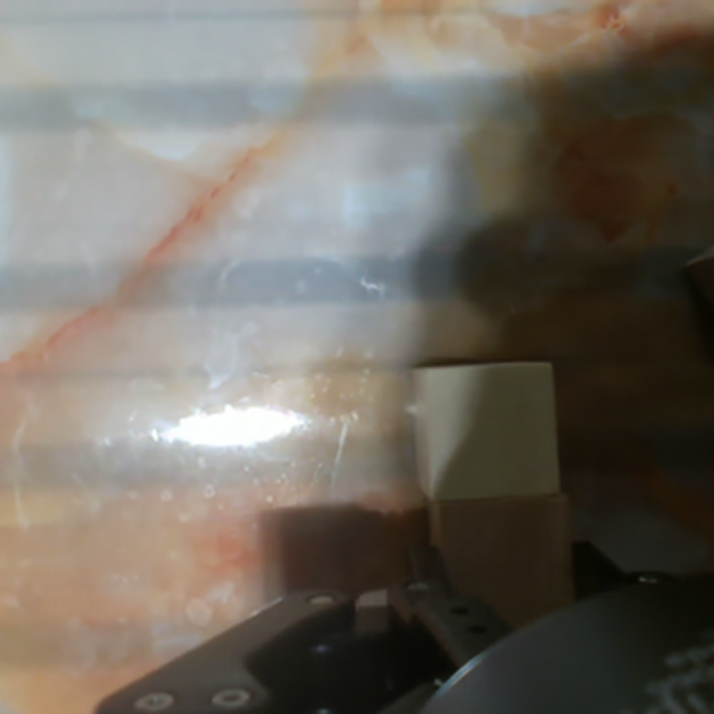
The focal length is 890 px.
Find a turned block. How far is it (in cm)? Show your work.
Pixel: (500, 536)
Opposite edges: (444, 565), (569, 558)
Apparent size = √((569 − 444)² + (565 − 558)²) = 125 px
Actual size ≈ 2.6 cm
Depth = focal length × actual size / apparent size = 890 × 2.6 / 125 = 18.5 cm
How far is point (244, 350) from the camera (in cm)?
22.8
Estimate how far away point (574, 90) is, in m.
0.230
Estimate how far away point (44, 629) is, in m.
0.228
